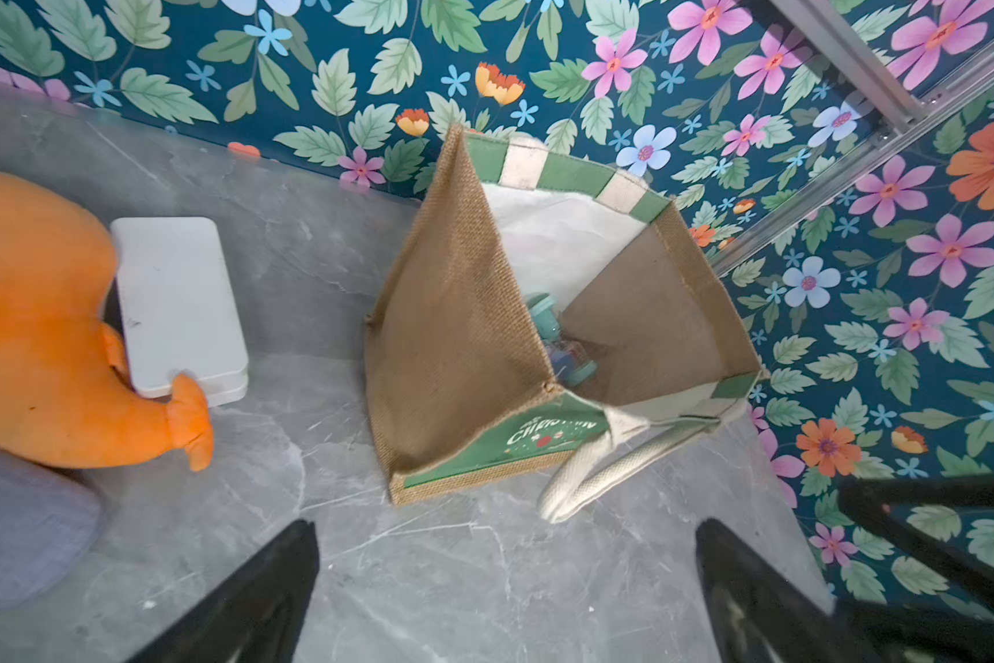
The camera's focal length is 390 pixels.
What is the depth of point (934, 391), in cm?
55.9
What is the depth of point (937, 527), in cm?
55.5
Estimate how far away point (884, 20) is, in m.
0.480
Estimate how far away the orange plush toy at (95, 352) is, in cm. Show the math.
Real span ≈ 15.8 cm
Edges: (95, 218), (95, 467)
Span in pixels = 467 - 218 = 249 px
Depth = focal length * real span / span in pixels = 390 * 15.8 / 249 = 24.7 cm
